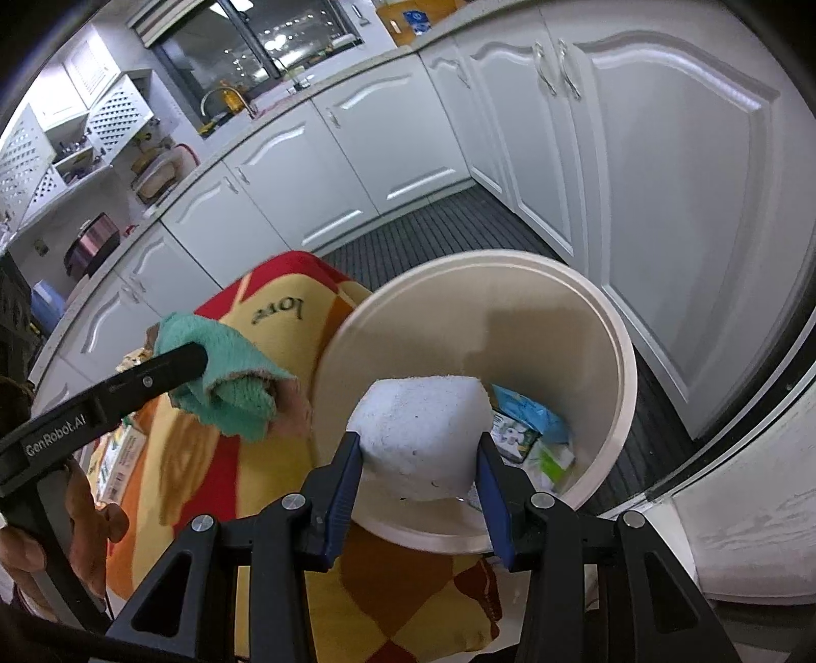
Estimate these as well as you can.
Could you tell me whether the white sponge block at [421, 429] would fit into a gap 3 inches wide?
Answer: Yep.
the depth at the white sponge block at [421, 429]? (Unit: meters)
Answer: 0.112 meters.
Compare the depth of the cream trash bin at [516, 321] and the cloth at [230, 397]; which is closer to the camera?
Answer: The cloth.
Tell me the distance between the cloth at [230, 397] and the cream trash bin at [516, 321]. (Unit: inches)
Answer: 11.1 inches.
